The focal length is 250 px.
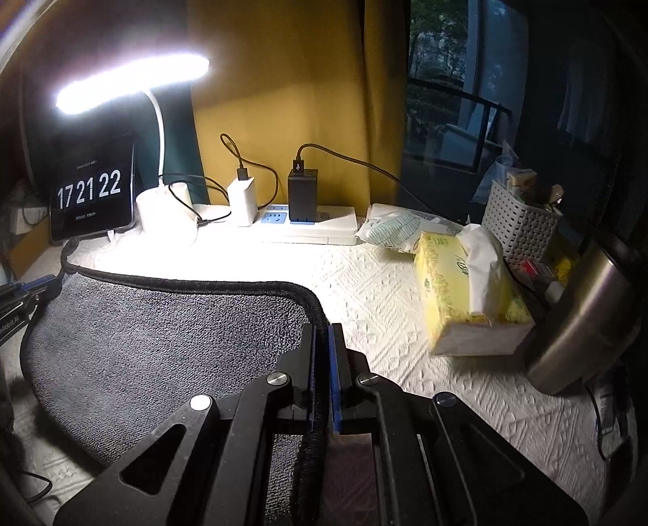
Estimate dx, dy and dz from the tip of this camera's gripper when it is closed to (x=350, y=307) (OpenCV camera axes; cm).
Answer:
(2.9, 0.9, 12.9)

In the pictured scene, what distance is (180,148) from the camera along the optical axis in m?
0.353

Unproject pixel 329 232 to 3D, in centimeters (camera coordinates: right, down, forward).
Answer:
(1.1, -4.4, 34.0)

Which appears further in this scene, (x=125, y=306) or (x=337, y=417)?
(x=125, y=306)

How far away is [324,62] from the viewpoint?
0.227 m

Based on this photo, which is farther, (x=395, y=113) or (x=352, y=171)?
(x=352, y=171)

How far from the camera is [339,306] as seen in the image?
262 millimetres

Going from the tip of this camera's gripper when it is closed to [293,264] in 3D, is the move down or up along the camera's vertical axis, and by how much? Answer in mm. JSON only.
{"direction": "up", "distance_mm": 36}

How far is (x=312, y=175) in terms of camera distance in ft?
1.009

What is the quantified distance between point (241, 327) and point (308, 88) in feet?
0.936

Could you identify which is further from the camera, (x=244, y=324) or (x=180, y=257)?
(x=180, y=257)

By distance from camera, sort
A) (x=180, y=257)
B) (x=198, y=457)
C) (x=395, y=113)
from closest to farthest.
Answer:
(x=198, y=457), (x=395, y=113), (x=180, y=257)

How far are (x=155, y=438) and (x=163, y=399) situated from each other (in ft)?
0.472

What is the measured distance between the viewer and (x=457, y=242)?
0.743 ft

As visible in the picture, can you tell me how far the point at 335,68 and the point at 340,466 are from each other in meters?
0.391

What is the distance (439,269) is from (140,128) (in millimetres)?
511

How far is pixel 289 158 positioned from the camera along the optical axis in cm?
33.7

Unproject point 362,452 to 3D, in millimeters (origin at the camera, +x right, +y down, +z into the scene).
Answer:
(31, 140, 145)

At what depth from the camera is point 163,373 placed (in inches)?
6.47

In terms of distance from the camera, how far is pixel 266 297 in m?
0.238

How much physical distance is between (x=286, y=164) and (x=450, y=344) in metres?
0.312

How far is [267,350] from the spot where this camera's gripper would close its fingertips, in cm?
8.2

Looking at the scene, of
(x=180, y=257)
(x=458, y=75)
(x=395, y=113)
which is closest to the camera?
(x=395, y=113)

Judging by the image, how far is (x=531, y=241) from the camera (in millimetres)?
257

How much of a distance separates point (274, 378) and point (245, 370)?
0.120 metres

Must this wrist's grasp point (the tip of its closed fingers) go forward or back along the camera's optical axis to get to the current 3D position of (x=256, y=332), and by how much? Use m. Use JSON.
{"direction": "forward", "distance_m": 0.074}

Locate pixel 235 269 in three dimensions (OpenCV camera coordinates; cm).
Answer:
(-10.7, 0.6, 30.1)
